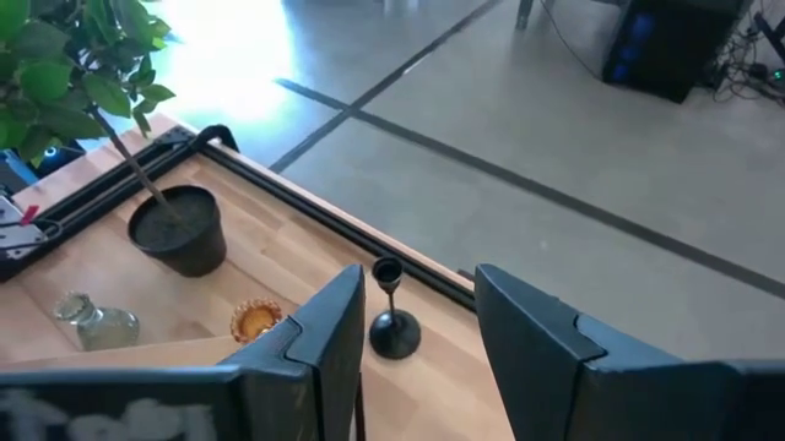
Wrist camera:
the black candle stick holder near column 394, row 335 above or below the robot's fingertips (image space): below
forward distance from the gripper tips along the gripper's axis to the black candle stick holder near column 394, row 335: 34.5 centimeters
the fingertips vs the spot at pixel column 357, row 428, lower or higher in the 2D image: higher
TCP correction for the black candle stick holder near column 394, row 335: left: 0.7 centimeters, down: 27.3 centimeters
